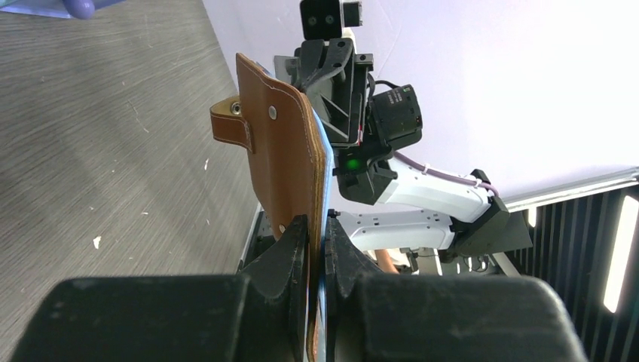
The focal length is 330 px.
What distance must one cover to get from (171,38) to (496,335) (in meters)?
0.538

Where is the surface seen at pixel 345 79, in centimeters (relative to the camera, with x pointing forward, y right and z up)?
(30.2, 2.4, 9.5)

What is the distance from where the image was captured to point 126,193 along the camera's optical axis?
0.988 feet

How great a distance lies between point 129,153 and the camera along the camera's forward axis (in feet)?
1.047

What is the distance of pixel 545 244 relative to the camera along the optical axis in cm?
337.1

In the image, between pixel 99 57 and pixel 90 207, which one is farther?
pixel 99 57

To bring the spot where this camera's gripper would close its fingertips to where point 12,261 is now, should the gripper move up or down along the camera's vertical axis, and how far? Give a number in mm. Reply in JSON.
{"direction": "down", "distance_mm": 29}

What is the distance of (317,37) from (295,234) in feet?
0.897

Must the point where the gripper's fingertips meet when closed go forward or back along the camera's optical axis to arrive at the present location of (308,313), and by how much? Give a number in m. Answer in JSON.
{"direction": "back", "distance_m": 0.043}

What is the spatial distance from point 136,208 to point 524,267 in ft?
14.688

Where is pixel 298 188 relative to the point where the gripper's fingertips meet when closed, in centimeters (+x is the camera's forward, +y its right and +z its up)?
(-1.0, -0.6, 1.6)

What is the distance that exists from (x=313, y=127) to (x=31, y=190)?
0.697 ft

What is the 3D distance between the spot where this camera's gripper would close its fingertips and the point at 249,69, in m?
0.083

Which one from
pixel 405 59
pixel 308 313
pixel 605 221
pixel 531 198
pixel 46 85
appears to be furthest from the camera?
pixel 605 221

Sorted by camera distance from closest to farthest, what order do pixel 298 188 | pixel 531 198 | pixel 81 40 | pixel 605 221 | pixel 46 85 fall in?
pixel 298 188, pixel 46 85, pixel 81 40, pixel 531 198, pixel 605 221

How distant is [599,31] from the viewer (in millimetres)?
692

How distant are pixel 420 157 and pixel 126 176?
678mm

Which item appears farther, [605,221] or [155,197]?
[605,221]

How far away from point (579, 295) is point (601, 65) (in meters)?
3.135

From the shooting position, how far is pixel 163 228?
1.117 feet

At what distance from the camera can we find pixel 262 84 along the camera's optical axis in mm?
153

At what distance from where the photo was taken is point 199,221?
16.38 inches

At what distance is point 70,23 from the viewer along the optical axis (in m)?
0.285

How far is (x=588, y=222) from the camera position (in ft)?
9.020

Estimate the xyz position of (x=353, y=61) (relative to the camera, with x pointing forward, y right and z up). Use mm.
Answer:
(308, 33, 114)

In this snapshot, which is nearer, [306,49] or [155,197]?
[306,49]

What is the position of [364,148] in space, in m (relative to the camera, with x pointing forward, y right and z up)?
(0.403, 0.055, 0.041)
